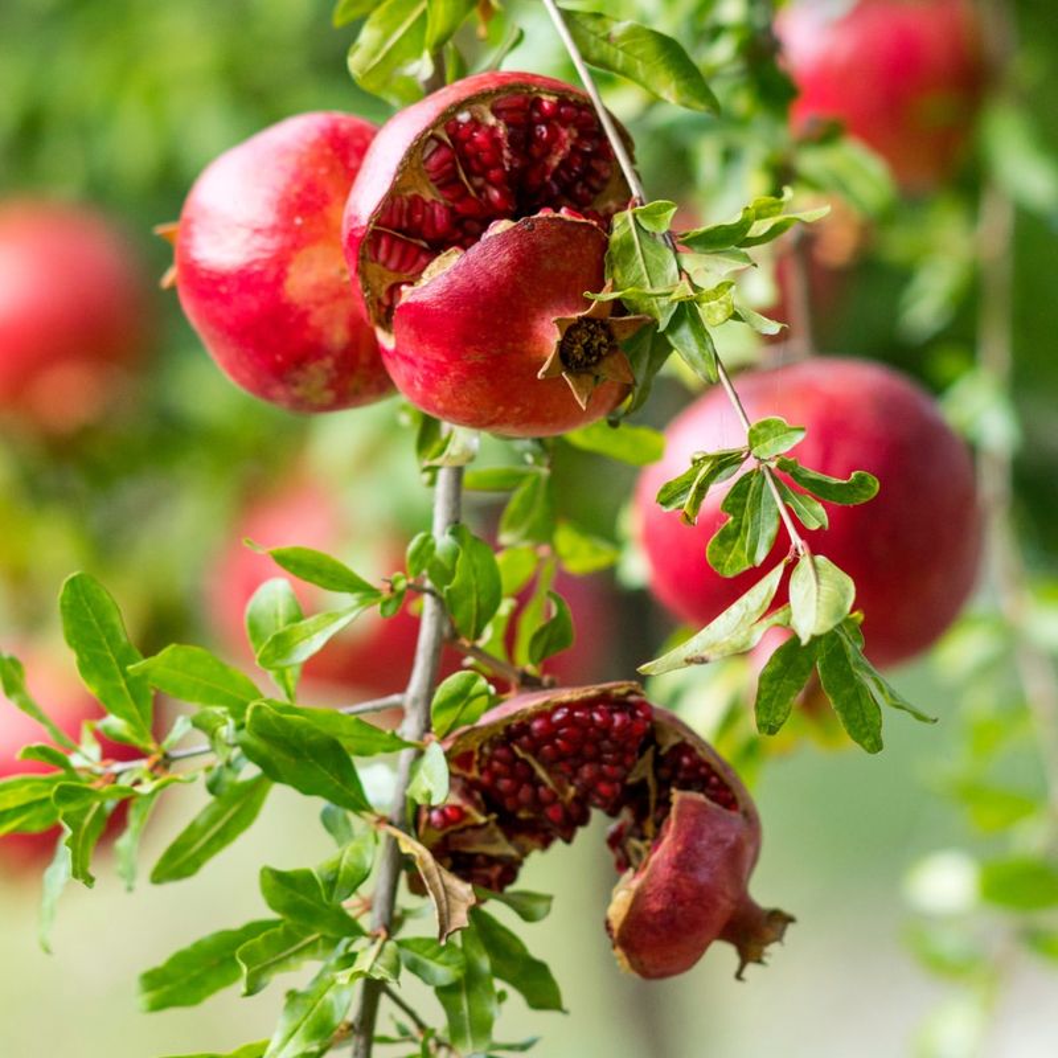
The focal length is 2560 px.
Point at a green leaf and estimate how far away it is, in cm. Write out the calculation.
Location: (106, 655)
Opposite edges: (72, 575), (148, 747)
Size in pixels = √((148 - 72)² + (747 - 575)²) = 188 px
True size ≈ 4.8 cm
Depth = focal length · true size / size in pixels = 2560 · 4.8 / 188 = 65.4 cm
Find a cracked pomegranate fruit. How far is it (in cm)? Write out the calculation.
Location: (628, 784)
Opposite edges: (456, 734), (790, 919)
Size in pixels = √((790 - 456)² + (919 - 734)²) = 382 px
True size ≈ 9.4 cm
Depth = focal length · true size / size in pixels = 2560 · 9.4 / 382 = 63.0 cm
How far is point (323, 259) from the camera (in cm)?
65.6
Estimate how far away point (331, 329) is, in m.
0.656
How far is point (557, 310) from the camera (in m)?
0.591
